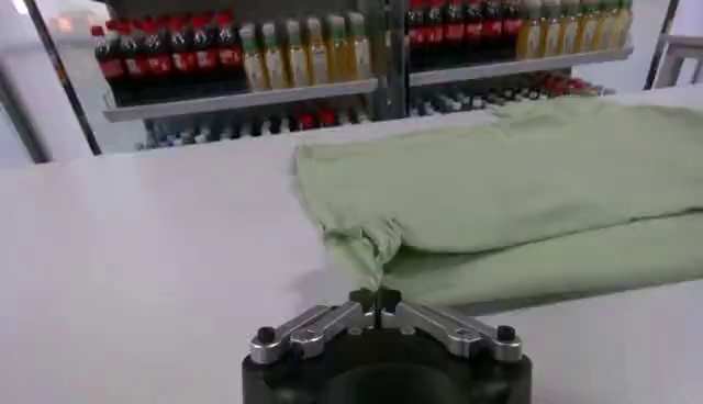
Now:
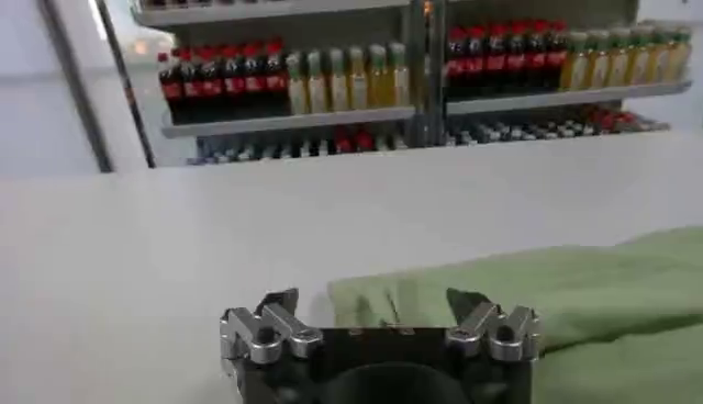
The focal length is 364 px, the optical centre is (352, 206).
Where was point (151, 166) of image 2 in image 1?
[94, 154]
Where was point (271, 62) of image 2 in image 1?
[223, 34]
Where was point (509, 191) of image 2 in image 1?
[488, 159]
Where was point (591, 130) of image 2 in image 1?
[545, 97]
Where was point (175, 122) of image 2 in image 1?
[118, 103]
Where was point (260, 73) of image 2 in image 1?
[212, 46]
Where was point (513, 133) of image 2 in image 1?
[474, 102]
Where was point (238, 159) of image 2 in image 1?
[194, 142]
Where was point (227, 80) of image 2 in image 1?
[175, 55]
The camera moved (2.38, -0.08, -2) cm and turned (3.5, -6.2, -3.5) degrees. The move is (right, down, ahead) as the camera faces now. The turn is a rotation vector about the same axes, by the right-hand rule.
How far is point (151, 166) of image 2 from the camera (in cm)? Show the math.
Match in image 1: (94, 154)
Lens distortion: small
Without the rotation = (94, 154) rotated by (-3.5, 6.2, 3.5) degrees = (153, 166)
Parallax in x = 153 − 151 = 2 px, too small to triangulate
Depth ≈ 125.1 cm
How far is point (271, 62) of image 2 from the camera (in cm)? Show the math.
Match in image 1: (223, 34)
Lens distortion: small
Without the rotation = (223, 34) rotated by (-3.5, 6.2, 3.5) degrees = (278, 59)
Parallax in x = 278 − 271 = 7 px, too small to triangulate
Depth ≈ 122.5 cm
